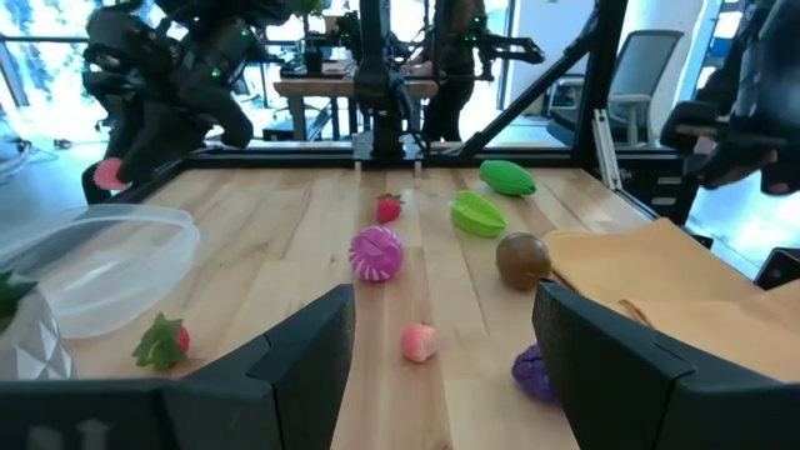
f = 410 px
- Would the red toy strawberry at 163,349 be cut away before the middle if you cropped the photo bit by bit from its left side?
- yes
- Treated as a south-up map, would the pink striped ball at 376,245 lie to the north of the red toy strawberry at 163,349?
- no
- With pixel rows counted downward from the top edge, which has the larger row number, the red toy strawberry at 163,349 or the pink striped ball at 376,245?
- the red toy strawberry
